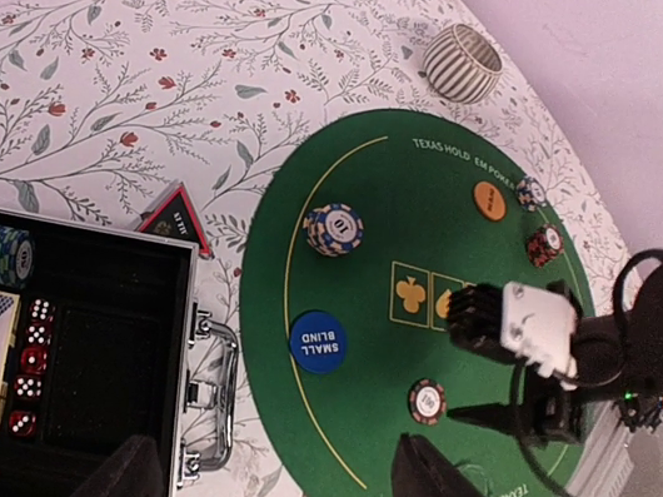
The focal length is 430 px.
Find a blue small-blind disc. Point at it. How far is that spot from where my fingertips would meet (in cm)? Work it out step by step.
Where the fingertips would meet: at (277, 457), depth ≈ 9.4 cm
Blue small-blind disc: at (317, 334), depth ≈ 32.7 cm
Forward = object depth − fingertip depth = 32.7 − 9.4 = 23.3 cm
Right of the fingertips ≈ 3.2 cm
Down from the fingertips ≈ 2.1 cm
Total distance = √(forward² + right² + down²) = √(23.3² + 3.2² + 2.1²) = 23.6 cm
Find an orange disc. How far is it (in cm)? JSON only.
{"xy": [488, 197], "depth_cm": 45.5}
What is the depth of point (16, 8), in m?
0.353
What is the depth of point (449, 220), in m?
0.423
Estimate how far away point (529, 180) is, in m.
0.474
